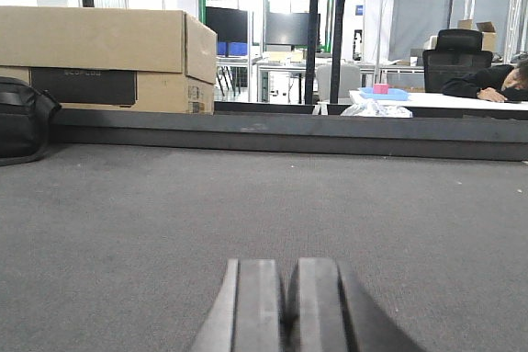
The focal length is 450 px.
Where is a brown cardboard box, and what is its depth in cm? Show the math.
Pixel: (105, 59)
Opposite edges: (101, 107), (105, 8)
Apparent size = √((105 - 101)² + (107 - 8)²) = 99 px
True size ≈ 20.6 cm
Distance = focal length × true size / apparent size = 450 × 20.6 / 99 = 93.6 cm
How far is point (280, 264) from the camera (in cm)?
48.9
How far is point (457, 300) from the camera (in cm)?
42.5
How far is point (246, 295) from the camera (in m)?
0.096
